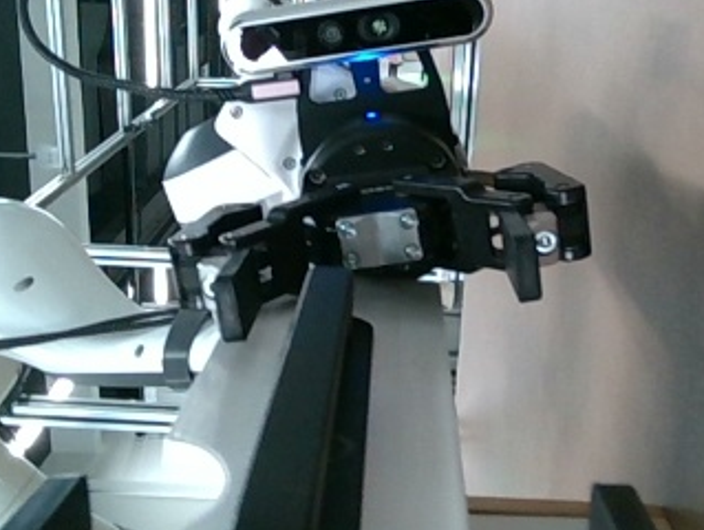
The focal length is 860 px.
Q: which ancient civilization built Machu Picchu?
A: The Inca
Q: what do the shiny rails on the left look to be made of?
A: They look like polished metal.
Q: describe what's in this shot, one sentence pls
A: A robot arm with a black two-fingered gripper and a camera mounted on it, with shiny metal rails behind it on the left and a plain pale surface on the right.
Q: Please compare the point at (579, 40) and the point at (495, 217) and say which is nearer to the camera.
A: the point at (495, 217)
